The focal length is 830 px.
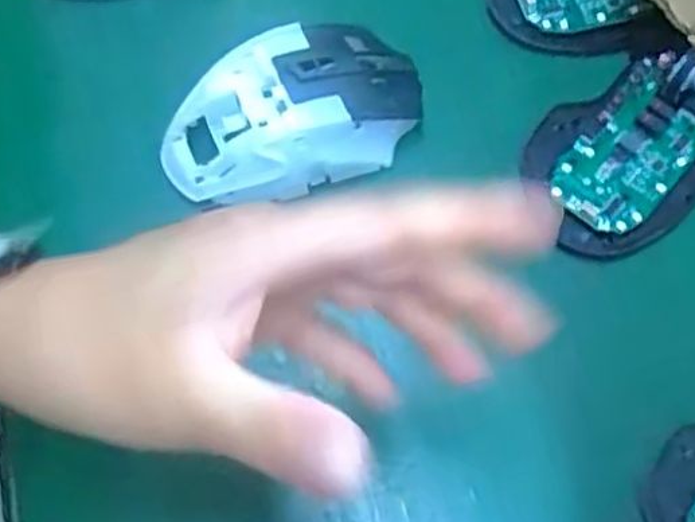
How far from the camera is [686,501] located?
0.309 meters

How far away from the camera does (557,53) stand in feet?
1.321

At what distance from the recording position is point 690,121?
0.374m

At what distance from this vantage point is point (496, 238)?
0.219 metres

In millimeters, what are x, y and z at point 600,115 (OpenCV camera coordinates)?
(116, -66, 376)

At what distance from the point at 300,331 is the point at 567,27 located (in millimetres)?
227

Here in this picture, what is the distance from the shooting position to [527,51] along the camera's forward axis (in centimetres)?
40.4

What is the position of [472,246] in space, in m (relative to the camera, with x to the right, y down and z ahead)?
(0.034, -0.003, 0.221)

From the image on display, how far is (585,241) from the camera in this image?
0.357 m

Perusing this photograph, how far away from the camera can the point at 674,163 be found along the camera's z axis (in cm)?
36.9

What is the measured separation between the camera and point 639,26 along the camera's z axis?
1.318 ft

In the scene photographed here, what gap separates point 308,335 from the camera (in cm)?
27.0

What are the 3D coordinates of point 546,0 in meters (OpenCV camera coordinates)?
(0.098, -0.126, 0.407)

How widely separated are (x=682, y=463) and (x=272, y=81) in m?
0.227
